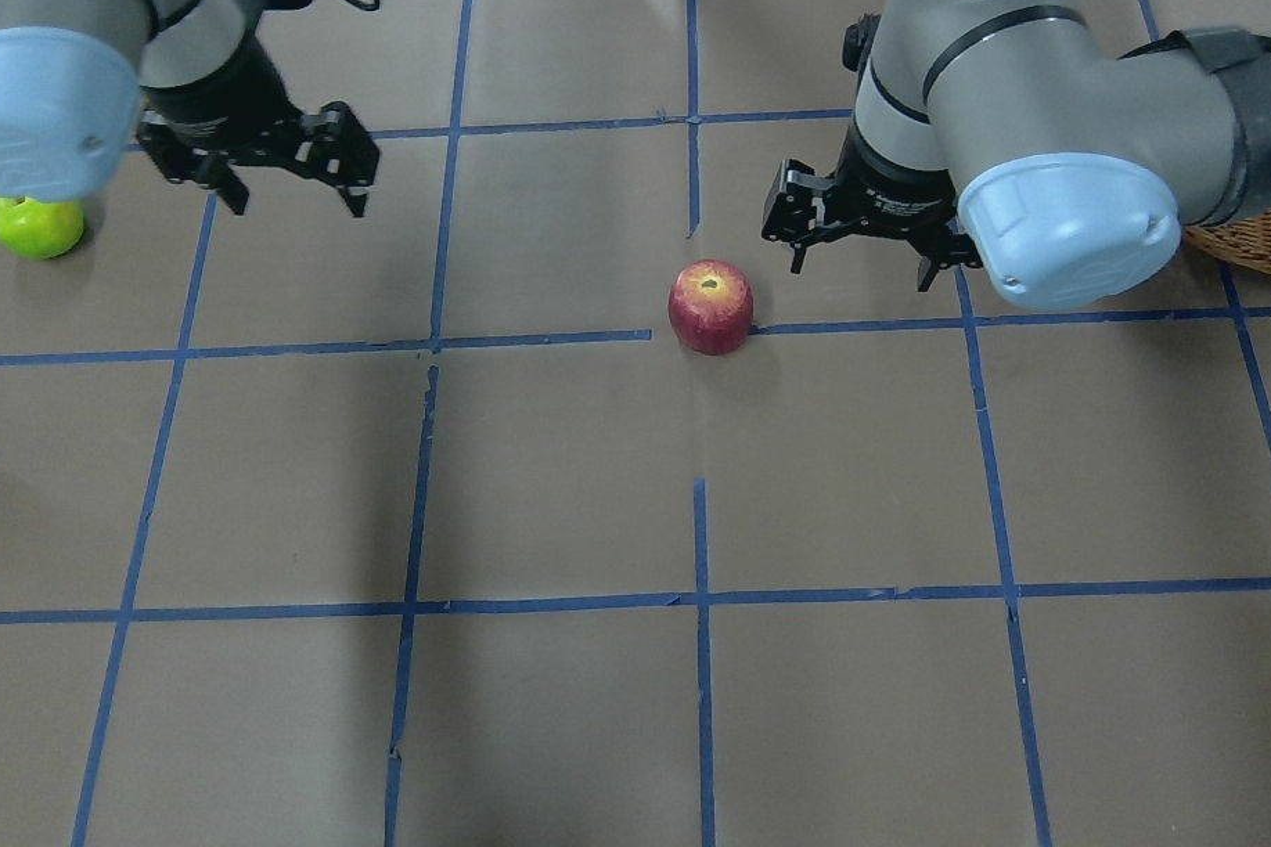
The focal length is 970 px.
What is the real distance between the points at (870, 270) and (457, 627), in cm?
48.1
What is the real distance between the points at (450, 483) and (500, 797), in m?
0.254
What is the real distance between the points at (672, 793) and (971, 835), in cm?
21.9
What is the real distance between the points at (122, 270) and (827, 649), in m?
0.755
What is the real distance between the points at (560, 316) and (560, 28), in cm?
34.4
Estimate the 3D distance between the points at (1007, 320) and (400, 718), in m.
0.614
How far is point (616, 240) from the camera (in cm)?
93.4
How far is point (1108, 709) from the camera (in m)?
0.738
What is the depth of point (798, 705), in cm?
74.8
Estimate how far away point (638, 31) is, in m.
1.035
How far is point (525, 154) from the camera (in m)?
0.982
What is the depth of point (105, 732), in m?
0.770
